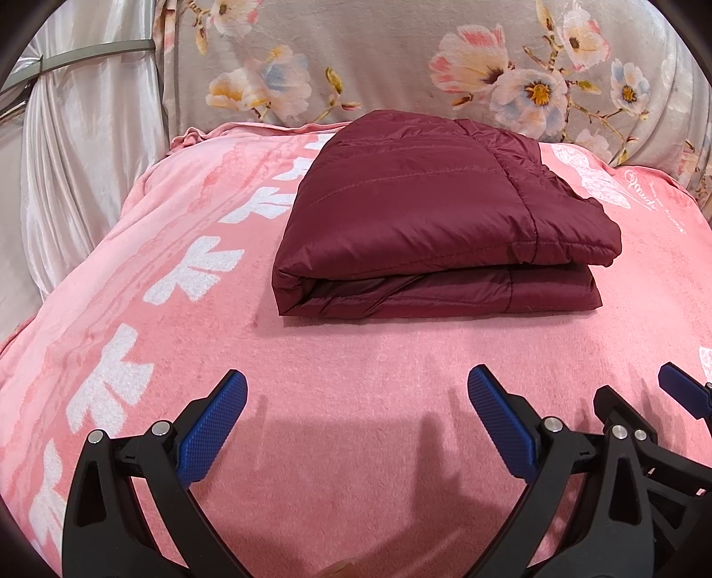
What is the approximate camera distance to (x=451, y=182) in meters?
0.15

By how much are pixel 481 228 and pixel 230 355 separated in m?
0.17

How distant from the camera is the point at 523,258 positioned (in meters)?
0.13

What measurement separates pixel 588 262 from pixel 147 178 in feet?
2.48

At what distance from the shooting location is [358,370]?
0.15 meters

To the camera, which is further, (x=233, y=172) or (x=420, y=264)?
(x=233, y=172)

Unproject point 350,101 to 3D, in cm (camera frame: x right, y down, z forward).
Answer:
(-1.2, -42.8, 52.3)

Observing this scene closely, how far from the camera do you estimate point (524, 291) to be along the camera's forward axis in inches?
5.93

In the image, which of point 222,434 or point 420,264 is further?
point 420,264

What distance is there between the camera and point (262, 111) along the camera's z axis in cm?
55.2

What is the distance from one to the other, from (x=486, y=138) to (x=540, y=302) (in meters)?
0.18

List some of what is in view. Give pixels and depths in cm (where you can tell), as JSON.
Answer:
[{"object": "dark red quilted jacket", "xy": [436, 218], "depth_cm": 13.4}, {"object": "grey floral cloth", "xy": [401, 58], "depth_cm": 41.3}, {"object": "pale satin curtain", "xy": [80, 134]}, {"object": "pink blanket", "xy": [356, 365], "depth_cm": 15.4}]

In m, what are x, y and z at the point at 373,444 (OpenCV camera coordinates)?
(0.009, 0.076, 0.117)

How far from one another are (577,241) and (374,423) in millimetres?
154

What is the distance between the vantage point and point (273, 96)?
518 millimetres

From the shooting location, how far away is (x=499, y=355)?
0.475 ft

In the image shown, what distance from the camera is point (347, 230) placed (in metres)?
0.14

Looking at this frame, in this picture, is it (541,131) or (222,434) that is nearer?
(222,434)
